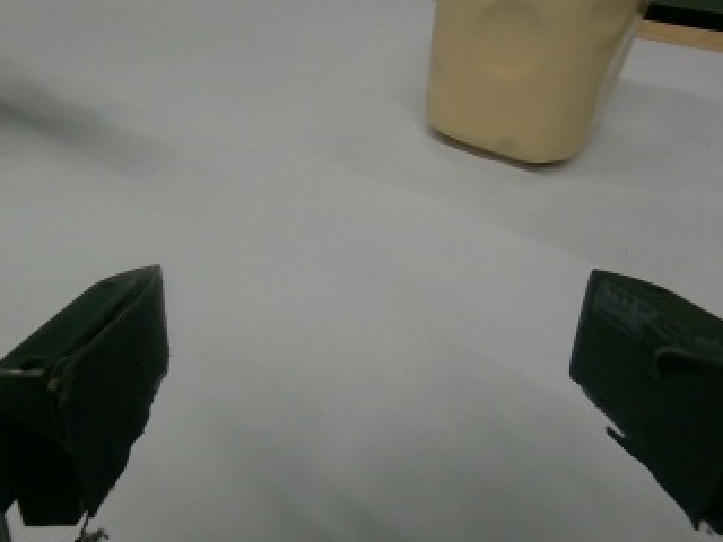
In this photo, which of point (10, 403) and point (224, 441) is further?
point (224, 441)

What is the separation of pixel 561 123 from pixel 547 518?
6.74 inches

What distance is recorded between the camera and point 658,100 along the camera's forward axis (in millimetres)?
313

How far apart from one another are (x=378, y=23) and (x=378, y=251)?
0.263 metres

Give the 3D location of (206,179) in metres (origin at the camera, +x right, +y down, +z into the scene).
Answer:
(-0.083, -0.049, 0.256)

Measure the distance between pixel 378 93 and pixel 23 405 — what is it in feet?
0.973

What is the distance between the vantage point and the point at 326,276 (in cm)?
21.1

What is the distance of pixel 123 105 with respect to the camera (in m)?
0.310

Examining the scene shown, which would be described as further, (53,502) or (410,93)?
(410,93)

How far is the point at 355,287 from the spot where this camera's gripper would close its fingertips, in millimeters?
94

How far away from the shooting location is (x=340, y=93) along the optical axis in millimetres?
319

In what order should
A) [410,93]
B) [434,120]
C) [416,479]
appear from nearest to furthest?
[416,479] < [434,120] < [410,93]

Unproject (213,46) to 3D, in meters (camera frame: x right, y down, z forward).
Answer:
(-0.115, -0.175, 0.371)

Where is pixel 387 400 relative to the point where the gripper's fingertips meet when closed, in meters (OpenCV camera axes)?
(0.010, 0.039, 0.059)

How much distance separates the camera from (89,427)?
0.210 ft

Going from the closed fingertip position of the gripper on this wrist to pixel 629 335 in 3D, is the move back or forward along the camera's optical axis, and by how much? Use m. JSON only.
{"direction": "back", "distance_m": 0.031}

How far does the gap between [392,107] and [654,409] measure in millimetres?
263

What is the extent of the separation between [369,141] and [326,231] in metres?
0.079

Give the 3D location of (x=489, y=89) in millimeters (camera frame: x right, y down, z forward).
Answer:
(60, -87, 239)

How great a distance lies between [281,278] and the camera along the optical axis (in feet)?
0.685

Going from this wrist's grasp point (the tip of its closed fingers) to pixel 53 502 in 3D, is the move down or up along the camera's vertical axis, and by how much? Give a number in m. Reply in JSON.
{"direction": "down", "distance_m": 0.026}

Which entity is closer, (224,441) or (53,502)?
(53,502)

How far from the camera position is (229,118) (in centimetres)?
29.8

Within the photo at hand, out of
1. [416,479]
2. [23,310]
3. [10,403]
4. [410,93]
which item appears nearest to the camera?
[10,403]

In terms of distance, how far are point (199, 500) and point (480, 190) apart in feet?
0.614

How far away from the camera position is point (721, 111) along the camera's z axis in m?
0.304

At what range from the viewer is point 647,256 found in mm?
222
